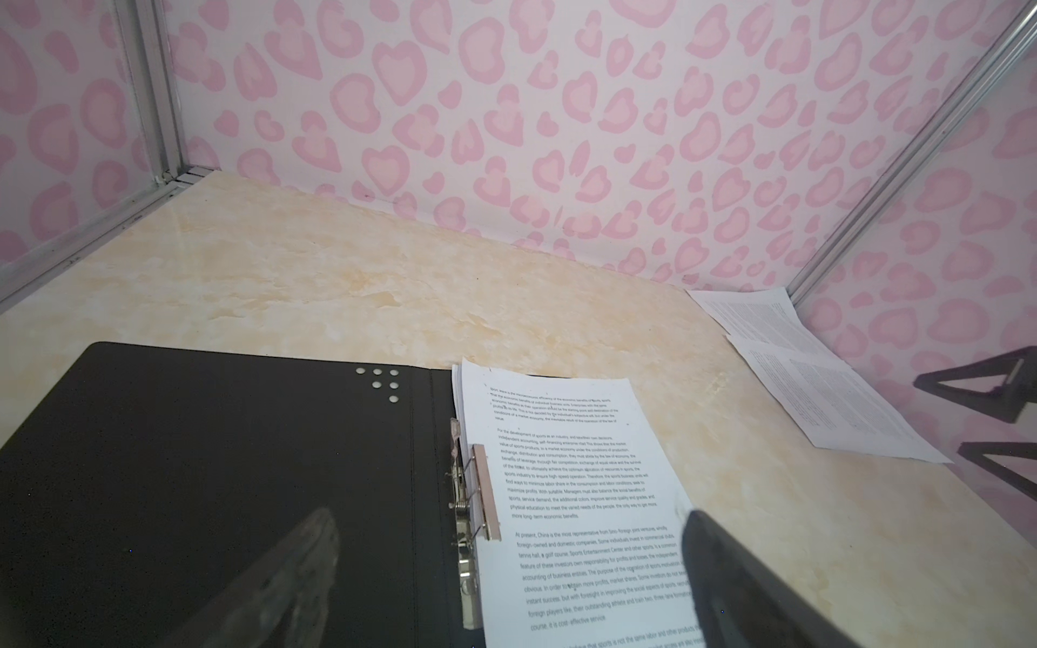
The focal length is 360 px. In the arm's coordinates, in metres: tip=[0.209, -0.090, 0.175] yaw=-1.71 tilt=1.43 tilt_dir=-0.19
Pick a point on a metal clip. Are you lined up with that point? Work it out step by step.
Metal clip: pixel (482, 493)
Where the gripper would land, going straight down: below the picture
Gap right in the picture ≈ 0.032 m
Gap up in the picture ≈ 0.096 m
Picture right, in the arm's axes = (cos(yaw), sin(yaw)) = (cos(-1.71), sin(-1.71)) = (-0.139, -0.990)
Picture up, in the arm's axes = (-sin(yaw), cos(yaw)) = (0.990, -0.139)
Move = gap right * picture right + gap up * picture up = 0.032 * (-0.139, -0.990) + 0.096 * (0.990, -0.139) = (0.091, -0.045) m
New position = tip + move = (0.209, -0.090) + (0.091, -0.045) = (0.300, -0.135) m
Distance to move = sqrt(0.091^2 + (-0.045)^2) = 0.102 m
Lined up (within 0.02 m)? 0.102 >= 0.02, so no
